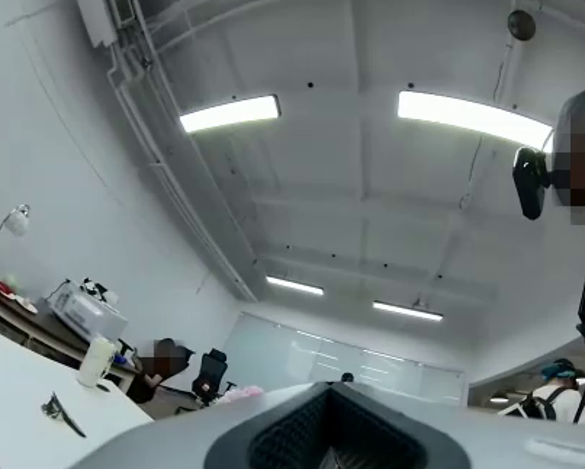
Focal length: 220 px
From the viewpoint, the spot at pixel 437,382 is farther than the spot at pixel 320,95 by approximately 0.68m.
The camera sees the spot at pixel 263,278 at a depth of 5.67m.
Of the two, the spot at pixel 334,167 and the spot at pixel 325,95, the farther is the spot at pixel 334,167.
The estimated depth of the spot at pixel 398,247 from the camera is 3.53m.
